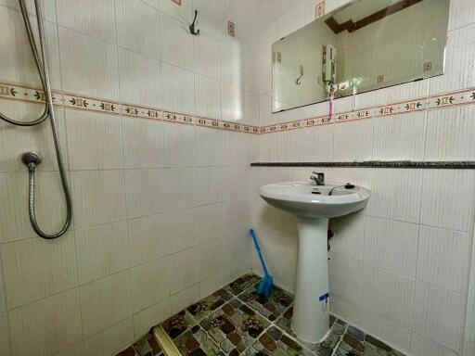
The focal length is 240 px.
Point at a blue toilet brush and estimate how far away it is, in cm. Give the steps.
Location: (266, 276)
Opposite edges: (253, 229), (268, 296)
Apparent size = √((268 - 253)² + (296 - 229)²) = 69 px
Real size ≈ 40.2 cm
Distance from the camera = focal length × real size / apparent size = 240 × 40.2 / 69 = 139.8 cm
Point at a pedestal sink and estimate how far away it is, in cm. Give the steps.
Location: (314, 245)
Opposite edges: (308, 341), (315, 185)
Apparent size = √((315 - 308)² + (341 - 185)²) = 156 px
Real size ≈ 69.3 cm
Distance from the camera = focal length × real size / apparent size = 240 × 69.3 / 156 = 106.6 cm
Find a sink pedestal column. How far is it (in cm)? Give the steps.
Location: (312, 281)
Opposite edges: (310, 342), (314, 218)
Apparent size = √((314 - 310)² + (342 - 218)²) = 124 px
Real size ≈ 55.6 cm
Distance from the camera = focal length × real size / apparent size = 240 × 55.6 / 124 = 107.6 cm
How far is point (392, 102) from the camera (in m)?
1.01
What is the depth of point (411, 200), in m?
0.97
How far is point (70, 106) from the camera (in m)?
0.89
